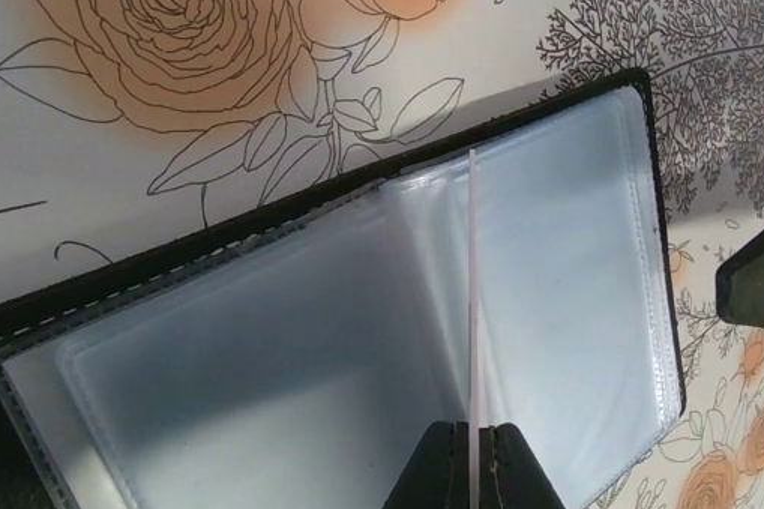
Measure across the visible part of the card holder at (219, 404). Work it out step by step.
Real size ≈ 13.6 cm
Edges: (48, 493), (664, 269)
Apparent size = sqrt((664 - 48)^2 + (493 - 269)^2) = 655 px
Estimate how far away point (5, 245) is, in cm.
8.7
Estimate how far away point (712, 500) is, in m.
0.22
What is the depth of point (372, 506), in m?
0.12
